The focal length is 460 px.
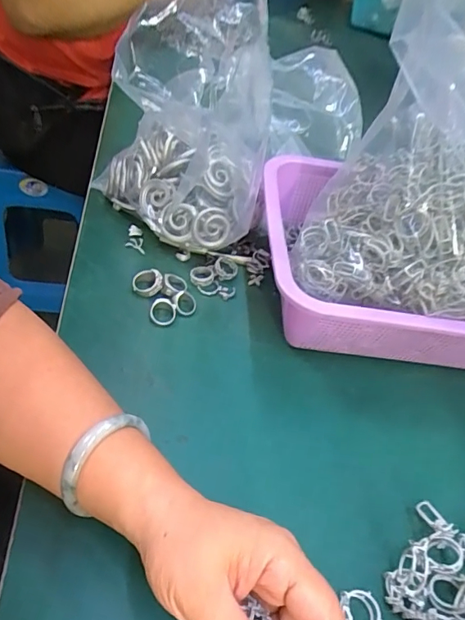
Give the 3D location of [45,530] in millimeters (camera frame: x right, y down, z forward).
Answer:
(-118, 139, 266)

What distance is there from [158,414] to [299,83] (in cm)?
50.3

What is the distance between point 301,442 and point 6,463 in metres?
0.218

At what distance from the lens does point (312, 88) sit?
2.170 ft

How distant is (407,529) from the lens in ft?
1.077

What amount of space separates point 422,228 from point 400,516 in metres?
0.216

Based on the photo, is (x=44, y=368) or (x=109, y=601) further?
(x=44, y=368)

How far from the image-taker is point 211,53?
0.406m

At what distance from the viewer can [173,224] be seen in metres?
0.471

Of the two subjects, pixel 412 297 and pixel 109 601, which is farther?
pixel 412 297

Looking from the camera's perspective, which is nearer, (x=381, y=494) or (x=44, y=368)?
(x=44, y=368)

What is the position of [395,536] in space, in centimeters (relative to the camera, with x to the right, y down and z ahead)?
(11.7, 16.3, 32.3)

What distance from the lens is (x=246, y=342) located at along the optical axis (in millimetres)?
417

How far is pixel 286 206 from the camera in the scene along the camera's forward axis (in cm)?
52.9

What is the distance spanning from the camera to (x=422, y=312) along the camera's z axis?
0.375 meters

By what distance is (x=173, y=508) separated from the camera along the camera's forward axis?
0.741 feet

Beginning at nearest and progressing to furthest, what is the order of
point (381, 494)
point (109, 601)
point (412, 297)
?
1. point (109, 601)
2. point (381, 494)
3. point (412, 297)

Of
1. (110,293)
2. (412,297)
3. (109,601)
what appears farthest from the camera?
(110,293)

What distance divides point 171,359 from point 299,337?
0.112 metres

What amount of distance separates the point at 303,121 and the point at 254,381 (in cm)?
35.4

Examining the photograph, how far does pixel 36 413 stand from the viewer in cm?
26.4

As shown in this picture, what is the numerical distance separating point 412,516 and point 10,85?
83.9 centimetres

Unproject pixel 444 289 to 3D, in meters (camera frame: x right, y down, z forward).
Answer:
(0.155, -0.012, 0.362)
